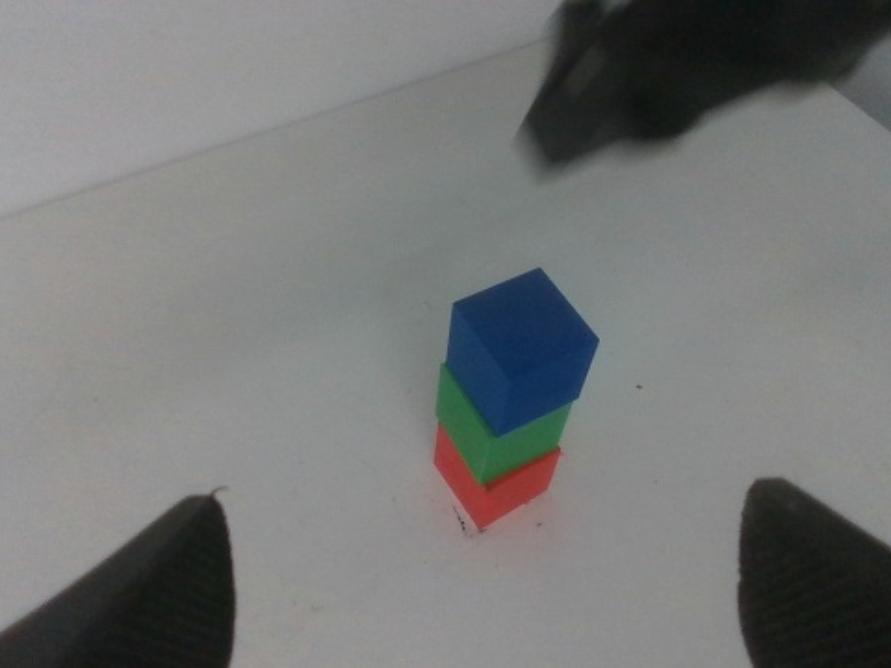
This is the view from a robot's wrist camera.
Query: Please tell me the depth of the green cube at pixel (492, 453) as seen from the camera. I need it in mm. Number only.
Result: 418
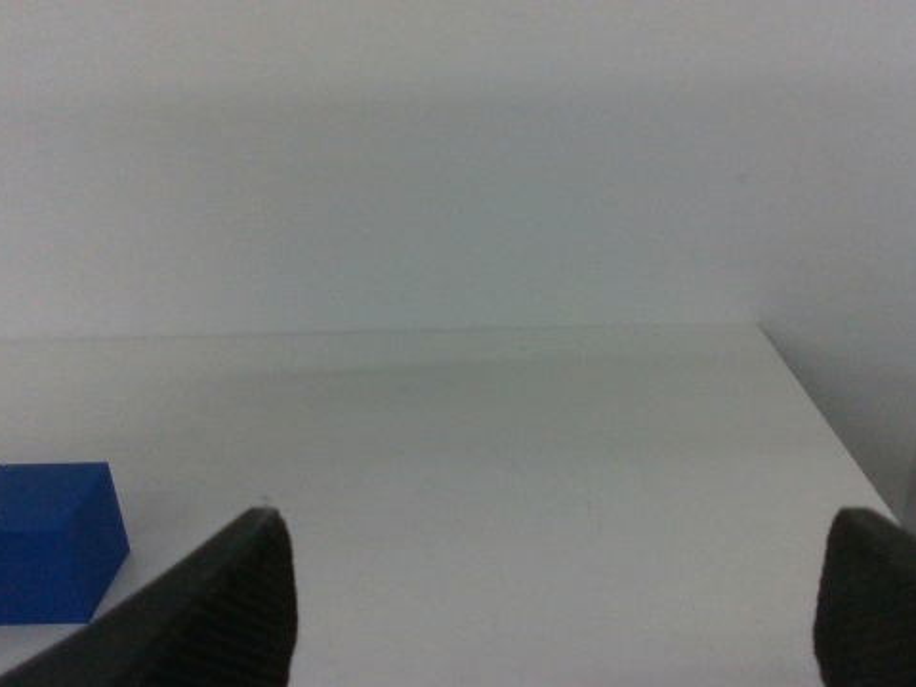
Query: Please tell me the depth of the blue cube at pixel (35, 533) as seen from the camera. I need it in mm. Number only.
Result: 351
